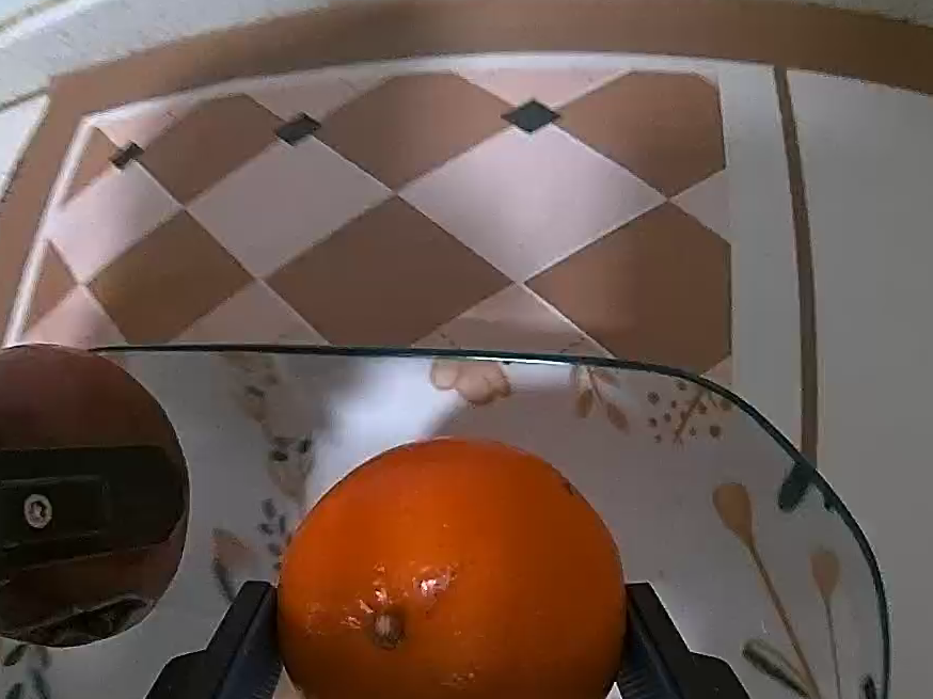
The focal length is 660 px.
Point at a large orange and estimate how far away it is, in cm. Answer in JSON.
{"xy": [452, 607], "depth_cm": 8.9}
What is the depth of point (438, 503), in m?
0.097
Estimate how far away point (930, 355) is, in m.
0.147
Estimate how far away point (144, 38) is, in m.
0.238
